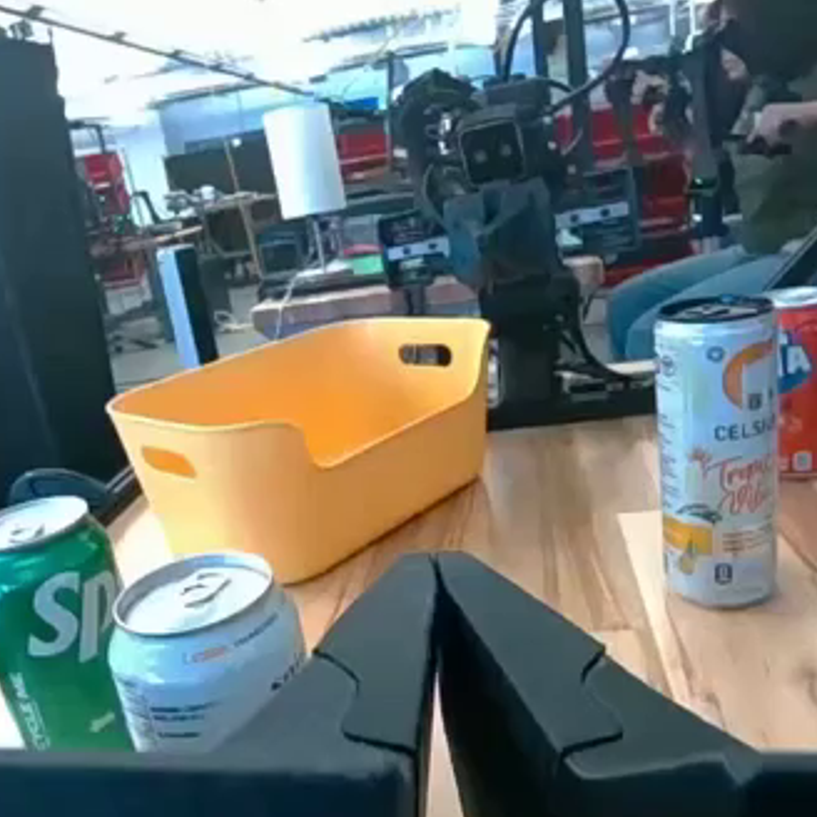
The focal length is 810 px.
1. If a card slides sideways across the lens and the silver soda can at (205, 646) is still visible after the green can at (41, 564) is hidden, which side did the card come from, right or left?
left
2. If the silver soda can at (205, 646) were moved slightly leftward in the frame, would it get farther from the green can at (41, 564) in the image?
no
